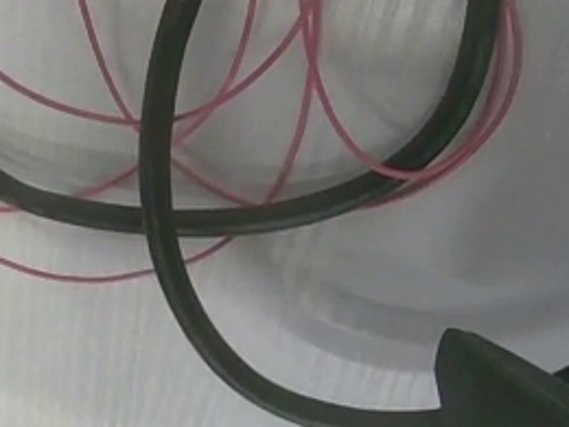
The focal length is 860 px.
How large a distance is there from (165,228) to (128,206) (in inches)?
0.92

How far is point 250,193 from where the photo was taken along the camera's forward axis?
172 mm

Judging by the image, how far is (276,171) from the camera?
0.558ft

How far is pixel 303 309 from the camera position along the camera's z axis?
17.7 centimetres

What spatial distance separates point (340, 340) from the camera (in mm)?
178

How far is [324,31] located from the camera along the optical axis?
0.161 m

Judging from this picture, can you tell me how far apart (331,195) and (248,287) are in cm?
2.9

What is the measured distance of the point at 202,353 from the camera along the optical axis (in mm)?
160

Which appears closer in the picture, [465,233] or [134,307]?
[465,233]

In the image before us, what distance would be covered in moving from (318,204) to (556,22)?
0.051 meters

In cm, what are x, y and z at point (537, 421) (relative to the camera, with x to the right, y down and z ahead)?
(3.2, 2.6, 11.1)

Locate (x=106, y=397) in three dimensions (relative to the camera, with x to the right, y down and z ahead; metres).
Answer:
(-0.041, 0.042, 0.195)

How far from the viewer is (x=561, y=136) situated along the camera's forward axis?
0.516 feet

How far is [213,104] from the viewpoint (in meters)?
0.169

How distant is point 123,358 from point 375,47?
8.7cm

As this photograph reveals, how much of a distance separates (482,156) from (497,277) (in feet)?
0.077

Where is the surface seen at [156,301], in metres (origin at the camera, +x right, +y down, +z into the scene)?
(-0.028, 0.018, 0.185)

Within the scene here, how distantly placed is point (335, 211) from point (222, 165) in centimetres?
2.5

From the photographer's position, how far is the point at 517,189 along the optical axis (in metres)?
0.162
